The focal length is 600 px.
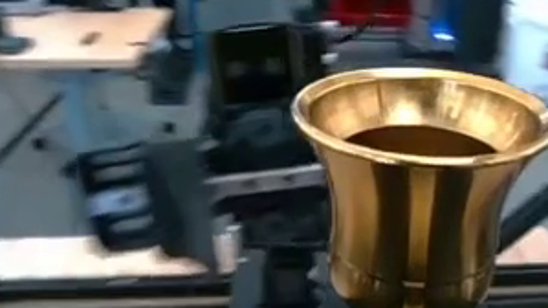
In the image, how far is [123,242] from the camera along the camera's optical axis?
30.2 centimetres

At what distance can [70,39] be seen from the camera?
2.083 m

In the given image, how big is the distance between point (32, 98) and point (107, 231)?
3.667 metres

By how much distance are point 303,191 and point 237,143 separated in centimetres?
4.1

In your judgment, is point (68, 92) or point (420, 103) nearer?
point (420, 103)

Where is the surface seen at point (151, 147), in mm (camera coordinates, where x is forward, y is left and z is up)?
(279, 55, 2)

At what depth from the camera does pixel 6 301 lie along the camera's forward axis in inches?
25.82

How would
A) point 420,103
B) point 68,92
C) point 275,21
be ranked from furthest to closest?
point 68,92 → point 275,21 → point 420,103

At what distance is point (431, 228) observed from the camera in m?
0.071

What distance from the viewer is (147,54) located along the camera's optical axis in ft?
6.767

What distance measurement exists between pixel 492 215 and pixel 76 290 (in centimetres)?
64.8

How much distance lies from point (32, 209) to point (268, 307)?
221.1cm

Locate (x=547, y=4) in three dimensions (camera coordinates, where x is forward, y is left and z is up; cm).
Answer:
(360.4, -170.1, 93.2)

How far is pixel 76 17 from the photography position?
2361 millimetres

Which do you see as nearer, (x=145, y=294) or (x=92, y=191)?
(x=92, y=191)

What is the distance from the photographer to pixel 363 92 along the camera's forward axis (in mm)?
90

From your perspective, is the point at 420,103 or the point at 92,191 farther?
the point at 92,191

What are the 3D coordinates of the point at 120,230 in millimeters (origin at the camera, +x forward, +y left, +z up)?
(297, 74, -38)

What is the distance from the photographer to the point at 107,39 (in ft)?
6.881

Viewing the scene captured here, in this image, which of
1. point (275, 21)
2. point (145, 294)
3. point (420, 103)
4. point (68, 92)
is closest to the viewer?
point (420, 103)

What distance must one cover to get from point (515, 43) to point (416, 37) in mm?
942

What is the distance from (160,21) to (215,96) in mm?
2134

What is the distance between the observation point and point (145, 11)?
2.512 meters
